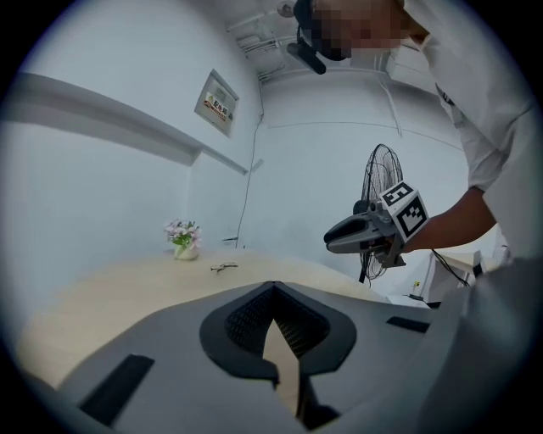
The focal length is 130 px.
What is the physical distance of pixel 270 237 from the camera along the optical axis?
4.928ft

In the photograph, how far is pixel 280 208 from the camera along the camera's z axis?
1449 millimetres

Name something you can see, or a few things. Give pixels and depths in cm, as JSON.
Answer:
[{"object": "small flower pot", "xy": [183, 237], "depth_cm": 47.8}]

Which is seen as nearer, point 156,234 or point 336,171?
point 156,234

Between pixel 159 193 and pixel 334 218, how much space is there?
5.067ft

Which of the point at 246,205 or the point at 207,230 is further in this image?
the point at 246,205

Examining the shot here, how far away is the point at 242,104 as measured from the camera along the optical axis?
44.03 inches

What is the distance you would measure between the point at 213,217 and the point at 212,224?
65mm

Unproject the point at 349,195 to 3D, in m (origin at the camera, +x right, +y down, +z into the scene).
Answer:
(0.809, -0.217, 1.196)

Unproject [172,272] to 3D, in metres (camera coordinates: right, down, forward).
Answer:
(-0.320, 0.183, 0.335)

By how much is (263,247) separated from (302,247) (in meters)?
0.470

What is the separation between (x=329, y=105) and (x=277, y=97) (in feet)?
2.399

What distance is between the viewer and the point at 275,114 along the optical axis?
4.715 ft

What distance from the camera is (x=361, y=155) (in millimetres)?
1131

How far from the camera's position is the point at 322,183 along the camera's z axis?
1287 mm

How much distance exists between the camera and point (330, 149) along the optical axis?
48.92 inches

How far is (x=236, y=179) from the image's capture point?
135.6 cm
